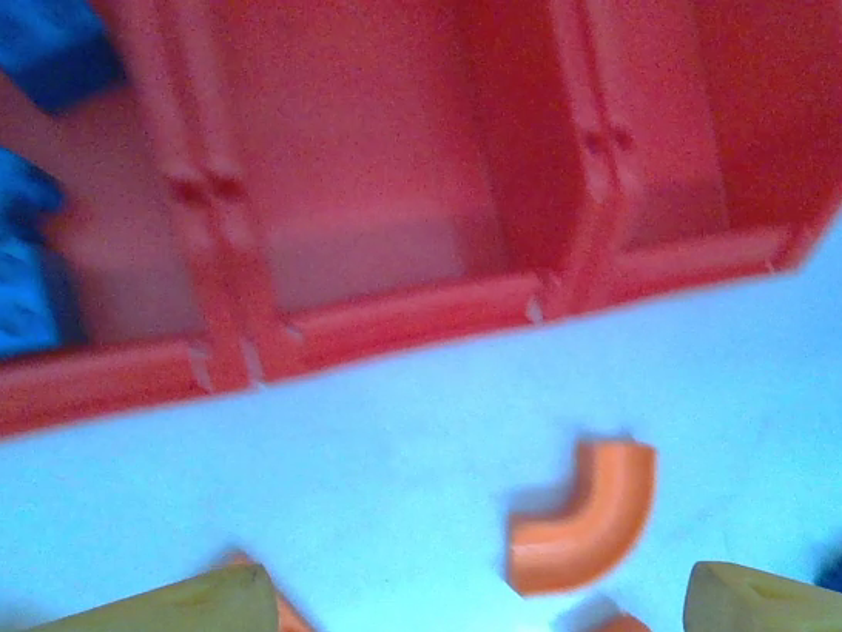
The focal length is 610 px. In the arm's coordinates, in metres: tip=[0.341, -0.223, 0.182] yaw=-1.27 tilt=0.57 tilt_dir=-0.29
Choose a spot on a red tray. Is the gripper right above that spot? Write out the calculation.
Red tray: pixel (330, 184)
Going straight down, the gripper lands at: (346, 463)
Offset right in the picture ~ -0.006 m
Offset up in the picture ~ 0.113 m
Picture right, in the arm's axes = (cos(yaw), sin(yaw)) = (cos(-1.27), sin(-1.27)) = (0.296, -0.955)
Picture up, in the arm's axes = (-sin(yaw), cos(yaw)) = (0.955, 0.296)
Move = offset right * picture right + offset up * picture up = -0.006 * (0.296, -0.955) + 0.113 * (0.955, 0.296) = (0.106, 0.039) m
Target = tip + move = (0.341, -0.223) + (0.106, 0.039) = (0.447, -0.184) m
Distance to move = sqrt(0.106**2 + 0.039**2) = 0.113 m
Lined up (within 0.02 m)? 0.113 >= 0.02, so no
